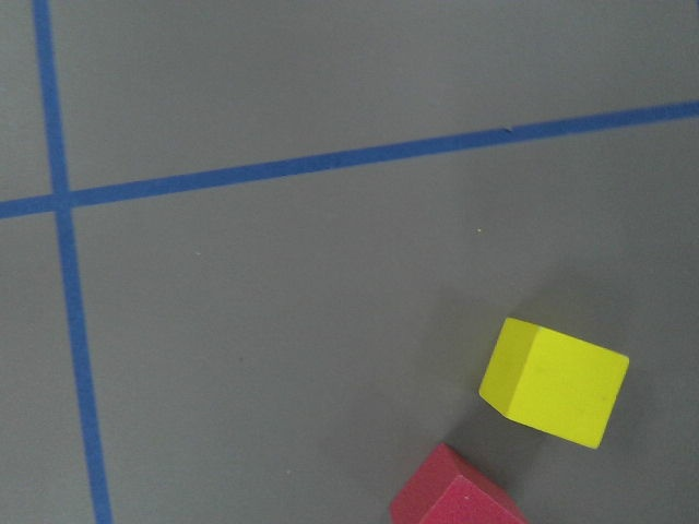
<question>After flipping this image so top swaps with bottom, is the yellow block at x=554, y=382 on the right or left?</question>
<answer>Right</answer>
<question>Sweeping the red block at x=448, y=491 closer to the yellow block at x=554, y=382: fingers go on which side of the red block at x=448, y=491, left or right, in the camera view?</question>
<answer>Left</answer>
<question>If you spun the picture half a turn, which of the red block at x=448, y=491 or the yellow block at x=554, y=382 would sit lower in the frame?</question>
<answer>The yellow block</answer>
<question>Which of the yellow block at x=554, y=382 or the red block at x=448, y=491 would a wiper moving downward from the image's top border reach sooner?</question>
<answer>The yellow block</answer>
